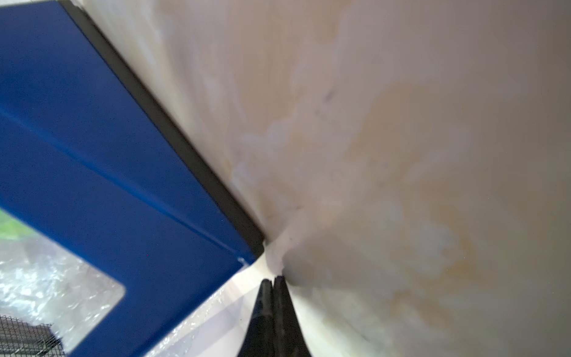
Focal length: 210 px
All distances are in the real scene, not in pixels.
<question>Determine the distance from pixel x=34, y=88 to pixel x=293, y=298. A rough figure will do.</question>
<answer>14 centimetres.</answer>
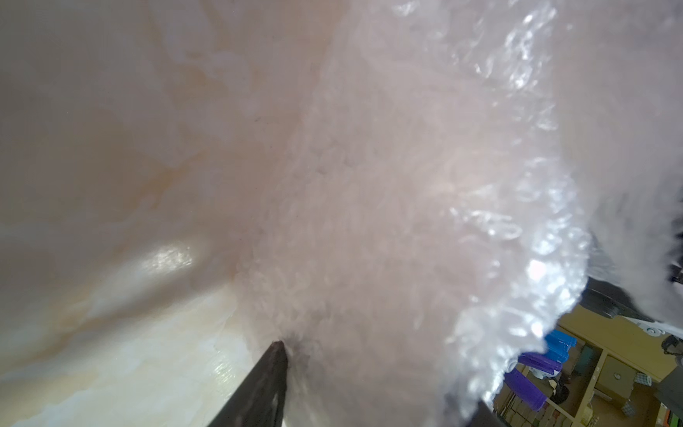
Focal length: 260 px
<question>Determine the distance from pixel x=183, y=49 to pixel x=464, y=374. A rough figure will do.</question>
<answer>11 centimetres.</answer>
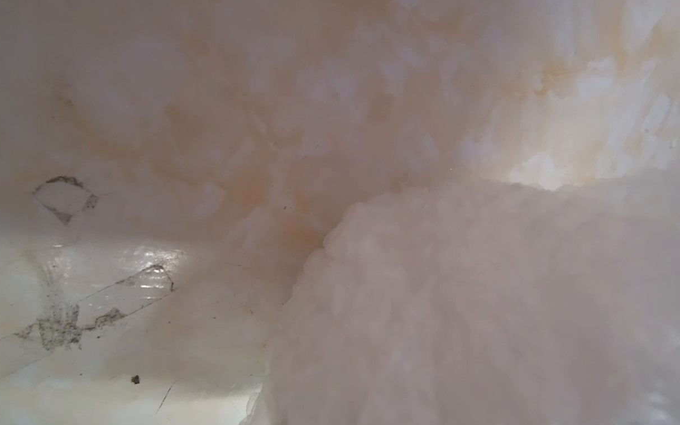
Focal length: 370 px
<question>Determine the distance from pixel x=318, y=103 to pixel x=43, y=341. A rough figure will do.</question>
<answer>11 centimetres.</answer>
